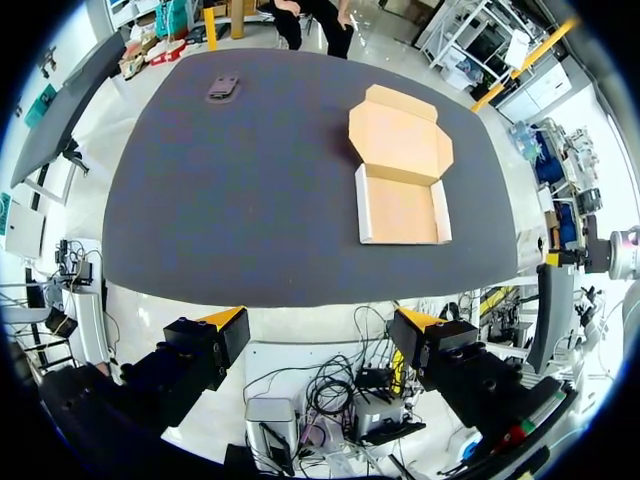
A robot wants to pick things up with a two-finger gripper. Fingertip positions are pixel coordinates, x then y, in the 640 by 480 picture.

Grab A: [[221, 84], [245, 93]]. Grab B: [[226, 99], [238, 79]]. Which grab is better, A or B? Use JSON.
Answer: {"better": "B", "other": "finger_hits_object"}

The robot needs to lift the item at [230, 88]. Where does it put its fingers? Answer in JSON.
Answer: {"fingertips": [[209, 87], [240, 87]]}

